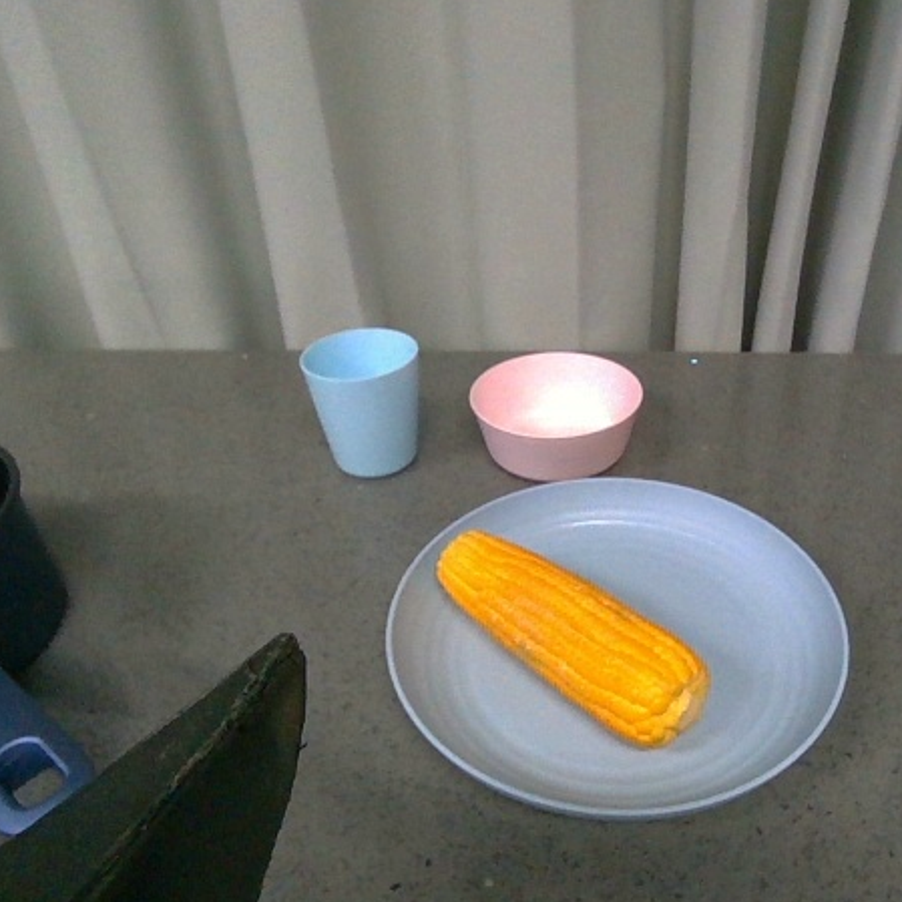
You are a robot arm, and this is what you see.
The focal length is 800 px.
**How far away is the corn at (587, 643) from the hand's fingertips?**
Approximately 269 mm.

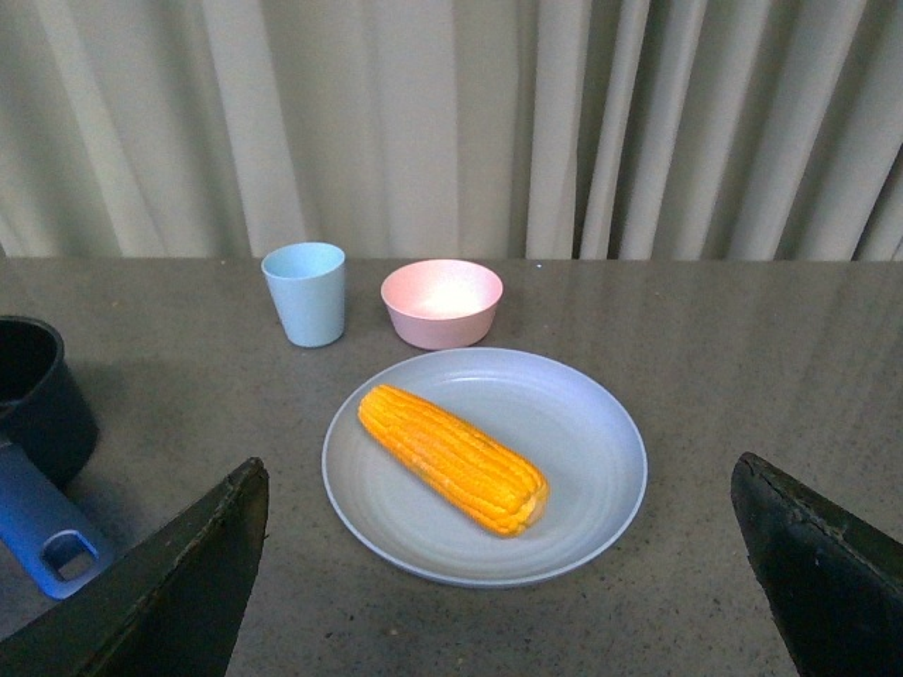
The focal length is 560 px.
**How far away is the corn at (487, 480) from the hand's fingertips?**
Approximately 260 mm.

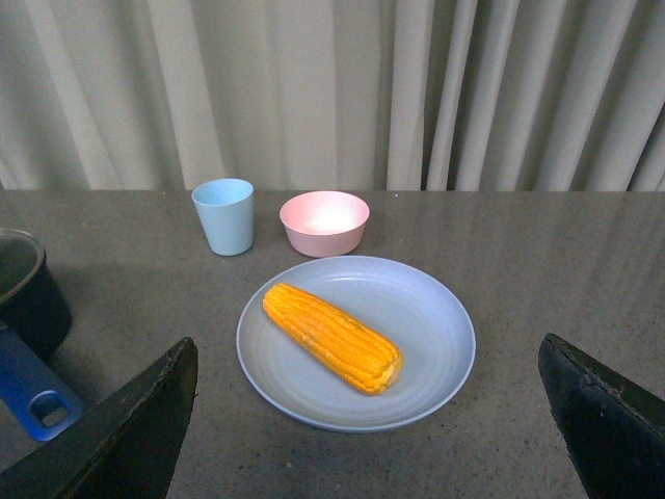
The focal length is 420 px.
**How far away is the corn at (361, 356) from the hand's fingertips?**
Approximately 258 mm.

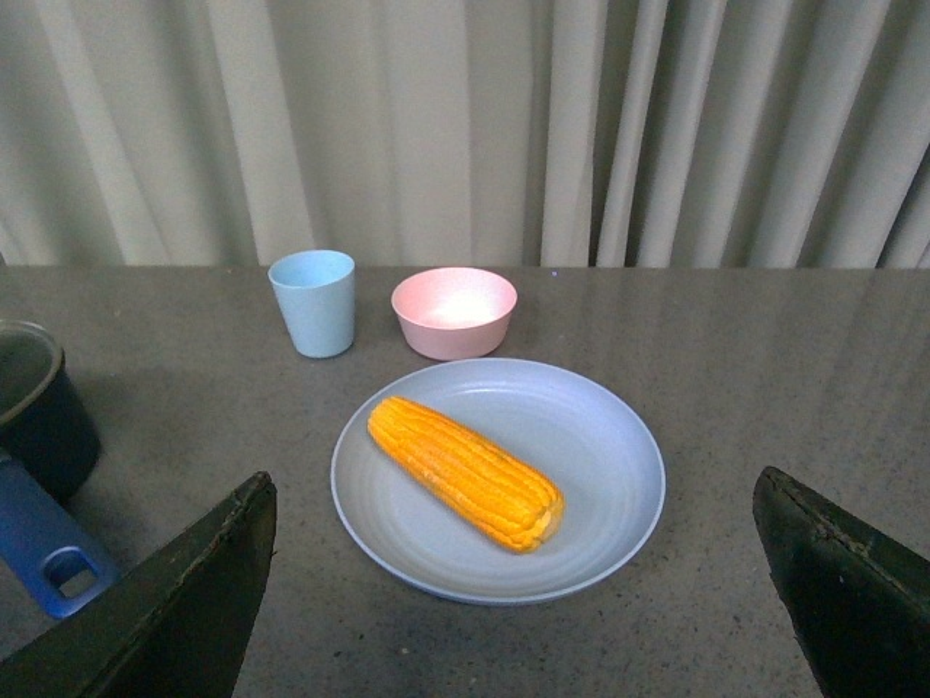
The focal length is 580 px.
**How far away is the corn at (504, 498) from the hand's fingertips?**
Approximately 258 mm.

